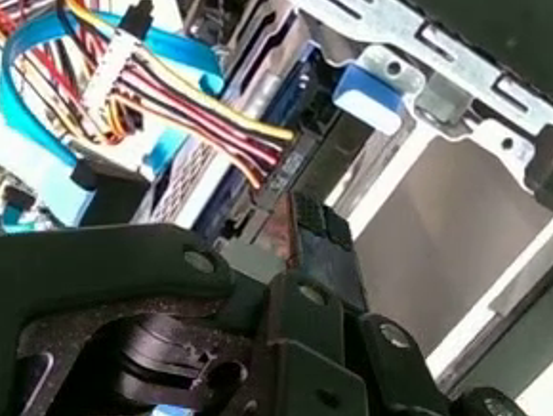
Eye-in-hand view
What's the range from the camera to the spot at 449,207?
Looks like 296 mm.

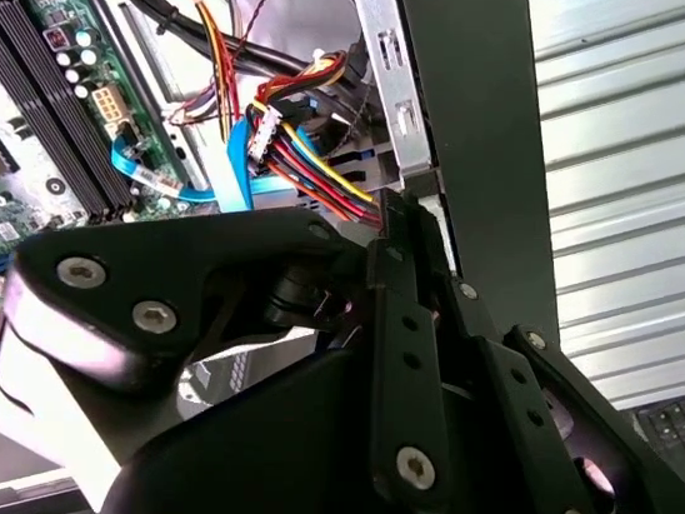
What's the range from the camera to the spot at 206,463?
Looks like 61 mm.

